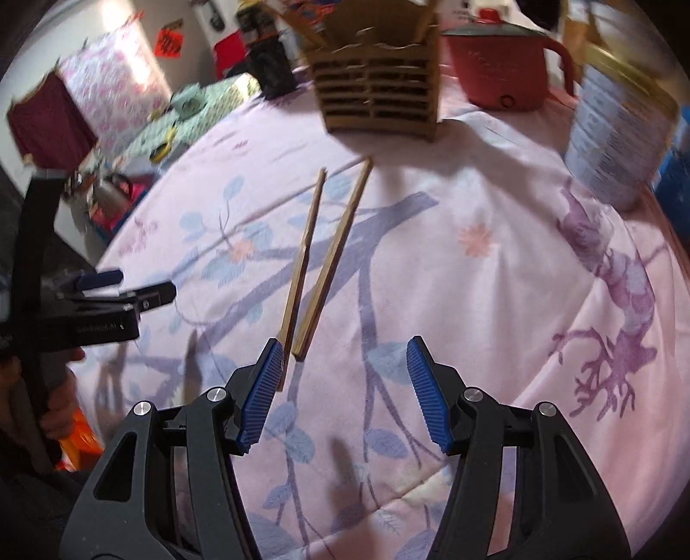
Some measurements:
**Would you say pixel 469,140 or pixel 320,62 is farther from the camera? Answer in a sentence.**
Pixel 469,140 sits farther back.

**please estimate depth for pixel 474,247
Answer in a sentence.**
The depth is 18.8 centimetres.

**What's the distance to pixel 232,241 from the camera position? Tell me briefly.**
Depth: 23.4 centimetres.

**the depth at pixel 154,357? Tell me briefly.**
Close to 18.3 centimetres.

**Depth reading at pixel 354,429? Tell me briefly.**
Approximately 13.9 centimetres.

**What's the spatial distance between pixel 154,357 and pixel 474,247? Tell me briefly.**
About 28.6 centimetres apart.

